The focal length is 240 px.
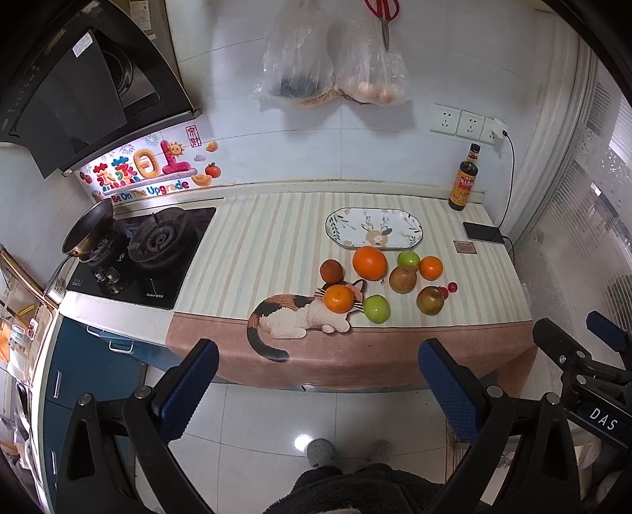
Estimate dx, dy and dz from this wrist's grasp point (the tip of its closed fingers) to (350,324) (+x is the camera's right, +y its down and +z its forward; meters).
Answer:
(0.072, 0.086, 0.386)

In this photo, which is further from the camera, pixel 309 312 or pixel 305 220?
pixel 305 220

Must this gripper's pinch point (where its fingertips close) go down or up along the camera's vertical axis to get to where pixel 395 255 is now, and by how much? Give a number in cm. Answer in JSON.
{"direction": "up", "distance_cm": 6.9}

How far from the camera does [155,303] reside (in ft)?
1.842

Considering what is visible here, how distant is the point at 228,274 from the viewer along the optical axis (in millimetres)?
613

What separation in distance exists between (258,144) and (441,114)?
0.558m

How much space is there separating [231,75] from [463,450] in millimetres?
1810

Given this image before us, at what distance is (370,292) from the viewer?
1.836 ft

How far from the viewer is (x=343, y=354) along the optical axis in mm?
475

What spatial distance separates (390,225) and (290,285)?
337mm

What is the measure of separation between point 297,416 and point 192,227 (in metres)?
0.979

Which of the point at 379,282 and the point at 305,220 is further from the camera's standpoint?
the point at 305,220

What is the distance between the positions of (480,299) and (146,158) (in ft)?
3.858

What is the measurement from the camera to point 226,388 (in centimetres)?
112.4

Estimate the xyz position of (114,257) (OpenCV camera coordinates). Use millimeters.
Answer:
(-769, -42, 677)

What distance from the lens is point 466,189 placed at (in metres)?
0.647

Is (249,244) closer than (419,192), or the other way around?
(249,244)

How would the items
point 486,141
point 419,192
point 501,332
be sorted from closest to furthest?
1. point 501,332
2. point 486,141
3. point 419,192

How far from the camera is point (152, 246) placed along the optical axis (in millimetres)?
669

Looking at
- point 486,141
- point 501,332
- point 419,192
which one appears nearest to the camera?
point 501,332

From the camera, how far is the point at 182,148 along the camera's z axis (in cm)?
65.5

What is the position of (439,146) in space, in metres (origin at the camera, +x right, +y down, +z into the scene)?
(0.375, -0.377, 0.613)

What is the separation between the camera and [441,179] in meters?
0.711

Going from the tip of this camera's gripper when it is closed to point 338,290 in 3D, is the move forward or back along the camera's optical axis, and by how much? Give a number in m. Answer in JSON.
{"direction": "forward", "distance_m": 0.384}

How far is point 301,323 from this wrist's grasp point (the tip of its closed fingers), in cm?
40.3

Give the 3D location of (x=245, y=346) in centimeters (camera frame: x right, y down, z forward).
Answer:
(-15.7, 17.0, 49.3)

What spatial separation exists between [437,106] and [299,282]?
2.038 ft
